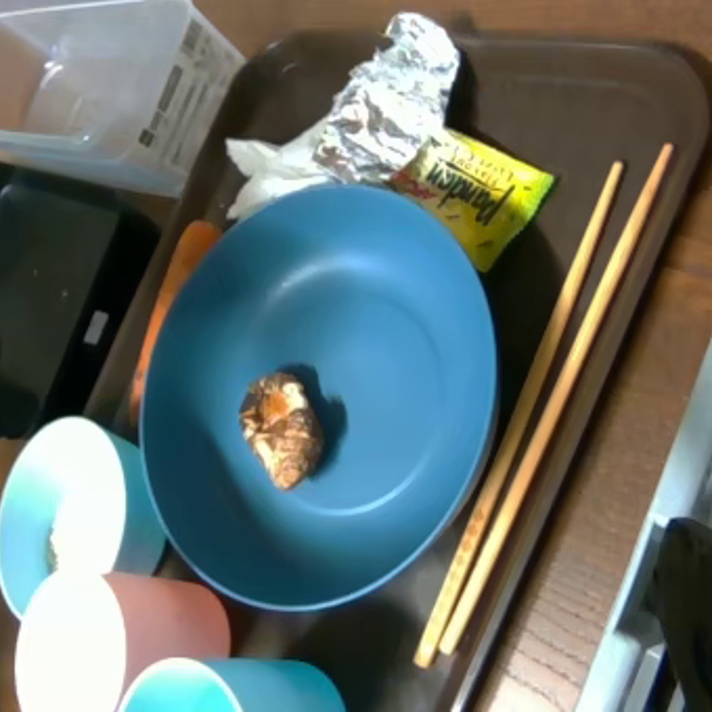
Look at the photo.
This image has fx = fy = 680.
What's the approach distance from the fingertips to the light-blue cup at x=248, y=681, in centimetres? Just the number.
11.7
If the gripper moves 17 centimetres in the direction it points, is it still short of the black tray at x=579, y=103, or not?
Yes.
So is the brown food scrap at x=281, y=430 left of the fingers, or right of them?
left
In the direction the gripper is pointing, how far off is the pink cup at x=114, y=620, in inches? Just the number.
6.0
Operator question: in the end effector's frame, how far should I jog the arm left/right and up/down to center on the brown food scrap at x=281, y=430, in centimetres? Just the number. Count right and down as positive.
-1.6, 11.7
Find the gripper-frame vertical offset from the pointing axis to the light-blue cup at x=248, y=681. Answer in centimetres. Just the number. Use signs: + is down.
17.0
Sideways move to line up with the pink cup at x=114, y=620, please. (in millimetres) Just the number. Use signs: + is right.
-89
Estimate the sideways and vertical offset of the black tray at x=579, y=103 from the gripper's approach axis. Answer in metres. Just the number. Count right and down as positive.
0.128, -0.036
